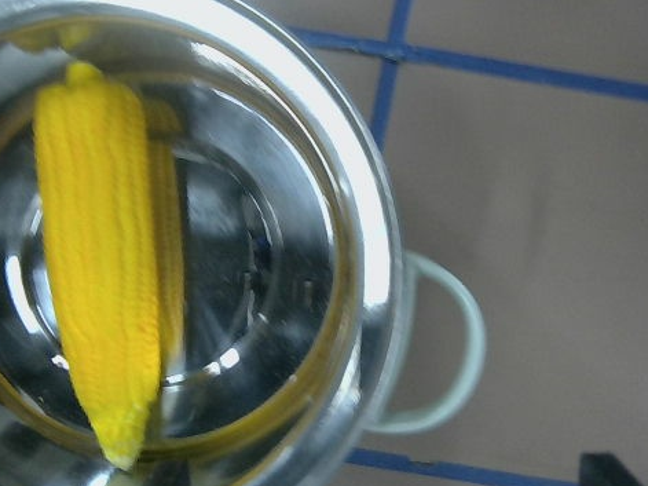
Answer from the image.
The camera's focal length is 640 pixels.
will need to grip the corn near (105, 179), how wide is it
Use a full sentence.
From the image, the width of the corn near (105, 179) is estimated at 2.5 inches.

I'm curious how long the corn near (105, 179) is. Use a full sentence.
End to end, the corn near (105, 179) spans about 7.2 inches.

